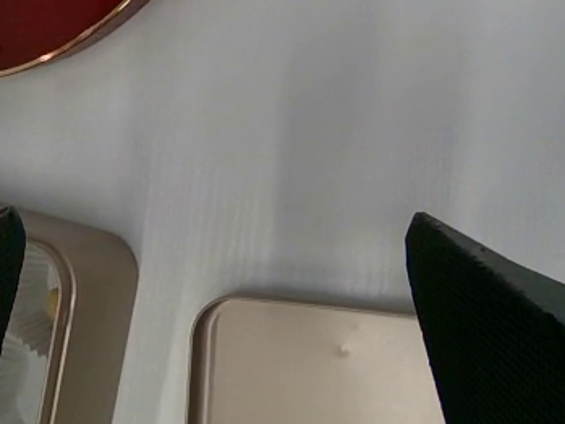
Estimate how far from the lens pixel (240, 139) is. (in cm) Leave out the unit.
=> 30.1
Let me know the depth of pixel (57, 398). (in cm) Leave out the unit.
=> 27.3
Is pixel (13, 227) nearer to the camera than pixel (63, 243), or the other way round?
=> pixel (13, 227)
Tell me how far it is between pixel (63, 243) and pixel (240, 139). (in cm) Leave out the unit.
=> 9.4
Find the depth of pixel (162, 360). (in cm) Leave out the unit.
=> 31.5
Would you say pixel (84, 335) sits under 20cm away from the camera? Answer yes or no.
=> No.
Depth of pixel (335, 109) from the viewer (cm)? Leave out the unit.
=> 28.7
